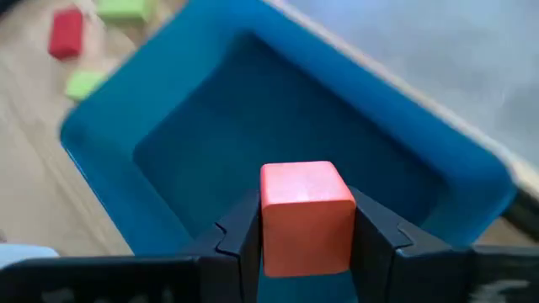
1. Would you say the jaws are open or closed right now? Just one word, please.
Closed
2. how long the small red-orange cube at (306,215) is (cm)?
4.3
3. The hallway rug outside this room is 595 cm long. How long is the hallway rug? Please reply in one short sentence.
The hallway rug is 595 cm long.
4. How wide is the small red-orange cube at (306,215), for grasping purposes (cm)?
2.9
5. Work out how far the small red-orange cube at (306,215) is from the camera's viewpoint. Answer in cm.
8.4
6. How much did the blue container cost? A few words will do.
Can't tell from the photo.
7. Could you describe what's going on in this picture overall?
A black gripper is holding a red-orange block above an empty blue container. The container rests on a light wooden surface, with a few blurry red and green blocks nearby. A smooth grey area fills the upper right.
